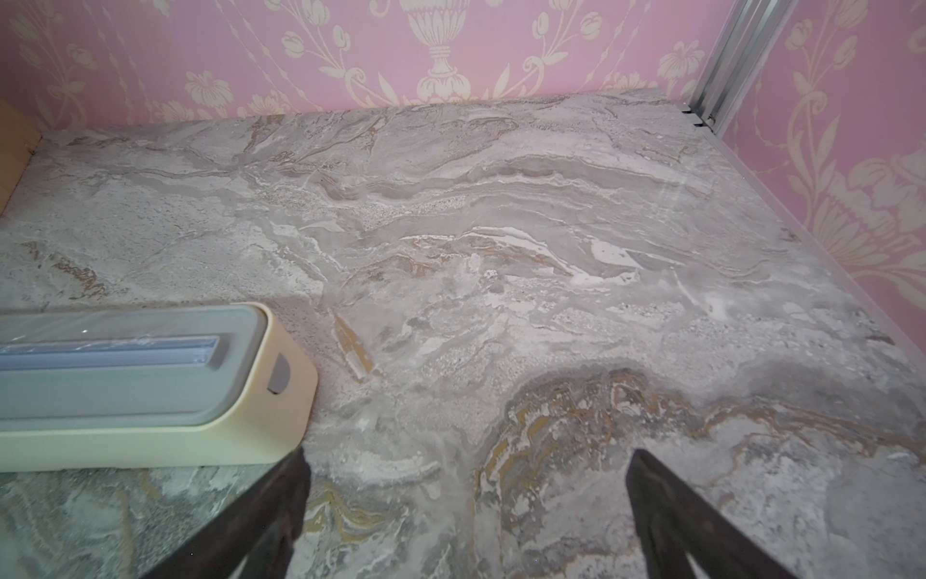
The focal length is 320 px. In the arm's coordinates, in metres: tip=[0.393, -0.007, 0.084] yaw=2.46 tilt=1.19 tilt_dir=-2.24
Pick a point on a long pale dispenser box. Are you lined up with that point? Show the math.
Long pale dispenser box: pixel (171, 387)
Spot straight below the gripper: (472, 513)
Error right in the image ≈ -0.116 m
Error up in the image ≈ 0.030 m
Image right, in the arm's axes = (cos(yaw), sin(yaw)) = (cos(2.46), sin(2.46)) = (-0.777, 0.630)
Image up, in the arm's axes = (-sin(yaw), cos(yaw)) = (-0.630, -0.777)
Move = error right × image right + error up × image up = -0.116 × (-0.777, 0.630) + 0.030 × (-0.630, -0.777) = (0.071, -0.096) m
Target = tip + move = (0.393, -0.007) + (0.071, -0.096) = (0.464, -0.103) m
Length of the move = √(0.071² + (-0.096)²) = 0.119 m
Lined up (within 0.02 m)? 0.119 ≥ 0.02, so no
